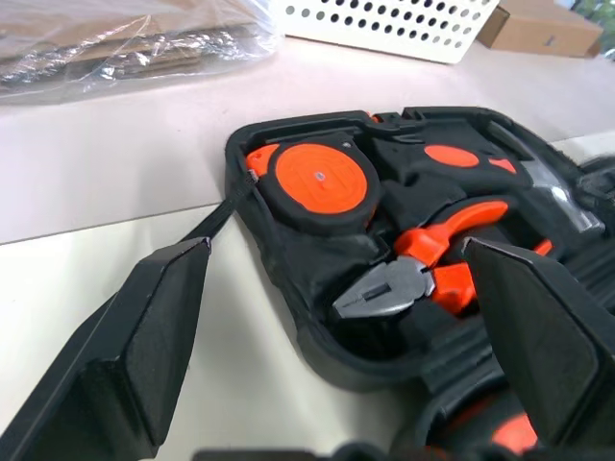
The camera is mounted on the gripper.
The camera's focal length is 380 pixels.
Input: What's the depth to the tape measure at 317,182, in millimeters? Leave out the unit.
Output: 173
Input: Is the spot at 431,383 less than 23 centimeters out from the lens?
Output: Yes.
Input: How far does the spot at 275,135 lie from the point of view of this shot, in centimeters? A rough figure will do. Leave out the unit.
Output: 20
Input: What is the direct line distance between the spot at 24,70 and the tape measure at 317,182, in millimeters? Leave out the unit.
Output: 166
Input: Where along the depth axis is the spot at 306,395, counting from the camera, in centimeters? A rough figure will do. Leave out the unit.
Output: 14
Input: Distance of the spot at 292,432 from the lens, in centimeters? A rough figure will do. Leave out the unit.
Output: 13
